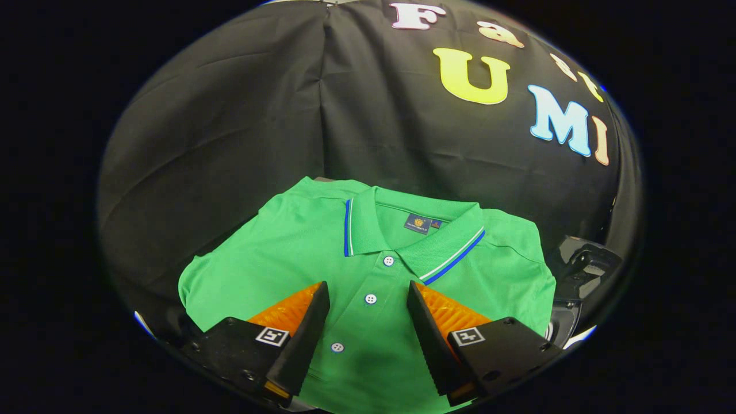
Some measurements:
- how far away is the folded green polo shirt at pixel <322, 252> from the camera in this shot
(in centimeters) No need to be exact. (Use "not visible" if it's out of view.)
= 17
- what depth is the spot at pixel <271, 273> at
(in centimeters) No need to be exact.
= 14
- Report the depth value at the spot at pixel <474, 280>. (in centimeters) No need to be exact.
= 14
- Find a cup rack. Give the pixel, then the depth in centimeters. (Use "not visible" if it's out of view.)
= not visible
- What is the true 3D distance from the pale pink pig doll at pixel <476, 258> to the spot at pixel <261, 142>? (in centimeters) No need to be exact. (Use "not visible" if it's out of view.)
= not visible
